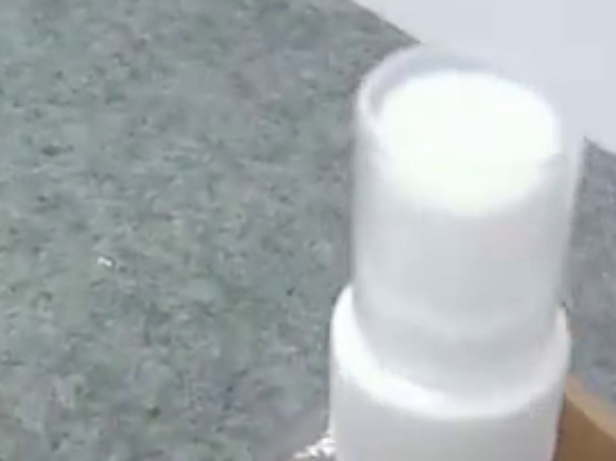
Operator: The surface at column 98, row 80 is less than 0.7 m from camera, true? (yes/no)
Robot: yes
Operator: What depth would a depth sensor at the camera report for the surface at column 12, row 148?
Robot: about 0.296 m
Operator: Report the depth value at the surface at column 128, row 5.
Robot: about 0.352 m
